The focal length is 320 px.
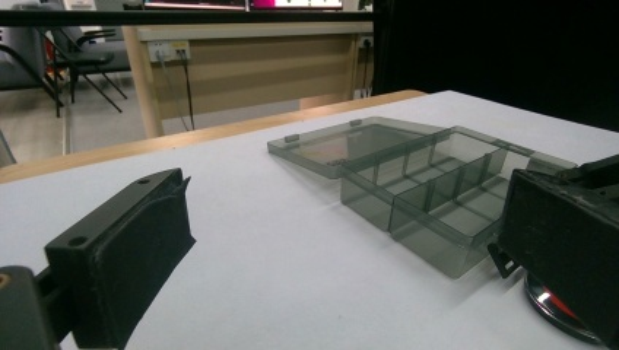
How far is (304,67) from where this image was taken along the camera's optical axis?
1.707 metres

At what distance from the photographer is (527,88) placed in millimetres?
786

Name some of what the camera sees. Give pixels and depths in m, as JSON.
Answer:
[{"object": "box", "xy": [440, 197], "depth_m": 0.300}]

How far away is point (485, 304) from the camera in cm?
21.2

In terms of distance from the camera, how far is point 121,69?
2.859 meters

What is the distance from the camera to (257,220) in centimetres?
28.5

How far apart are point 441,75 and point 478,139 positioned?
2.329 feet

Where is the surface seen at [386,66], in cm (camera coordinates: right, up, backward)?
(28.3, 40.4, -117.2)

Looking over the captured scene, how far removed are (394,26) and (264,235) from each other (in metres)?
1.074

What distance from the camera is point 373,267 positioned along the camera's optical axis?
9.38 inches

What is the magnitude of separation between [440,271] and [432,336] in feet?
0.185

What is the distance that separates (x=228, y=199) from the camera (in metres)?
0.314

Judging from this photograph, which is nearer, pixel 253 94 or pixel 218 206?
pixel 218 206

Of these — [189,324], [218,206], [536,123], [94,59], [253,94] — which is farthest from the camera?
[94,59]

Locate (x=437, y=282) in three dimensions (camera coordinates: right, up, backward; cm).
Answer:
(9.2, -7.7, -22.7)

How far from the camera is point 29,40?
8.308ft

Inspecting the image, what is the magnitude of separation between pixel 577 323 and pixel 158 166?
397mm

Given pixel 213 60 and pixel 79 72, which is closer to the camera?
pixel 213 60
